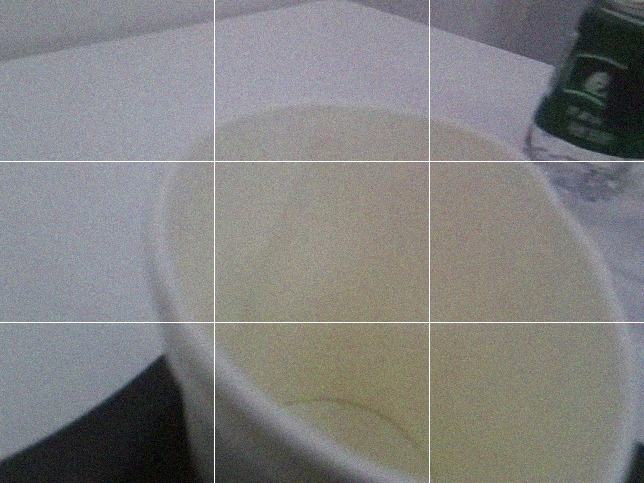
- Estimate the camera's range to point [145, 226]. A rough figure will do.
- It's about 261 mm away.
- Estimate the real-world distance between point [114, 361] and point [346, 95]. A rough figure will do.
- Around 318 mm, point to point.
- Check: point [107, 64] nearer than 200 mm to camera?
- no
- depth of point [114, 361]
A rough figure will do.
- About 195 mm from the camera.
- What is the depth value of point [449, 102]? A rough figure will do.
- 468 mm, roughly.
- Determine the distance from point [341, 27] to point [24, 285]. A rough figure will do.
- Straight line: 491 mm.
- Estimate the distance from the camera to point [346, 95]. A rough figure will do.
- Its depth is about 443 mm.
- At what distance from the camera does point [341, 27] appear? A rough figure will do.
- It's roughly 602 mm from the lens.
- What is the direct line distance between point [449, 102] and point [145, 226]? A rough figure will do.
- 319 mm or so.
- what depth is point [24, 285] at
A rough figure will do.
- Its depth is about 219 mm.
